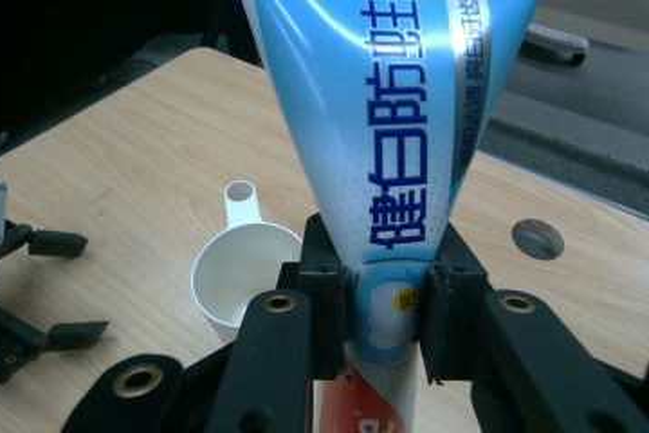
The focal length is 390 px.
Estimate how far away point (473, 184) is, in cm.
42.3
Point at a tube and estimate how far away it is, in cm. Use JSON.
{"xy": [392, 136], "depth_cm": 6.9}
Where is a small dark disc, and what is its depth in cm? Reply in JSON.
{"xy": [538, 240], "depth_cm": 39.1}
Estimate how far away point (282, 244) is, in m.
0.281
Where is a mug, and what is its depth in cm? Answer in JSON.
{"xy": [240, 271], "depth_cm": 29.6}
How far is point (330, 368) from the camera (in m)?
0.080
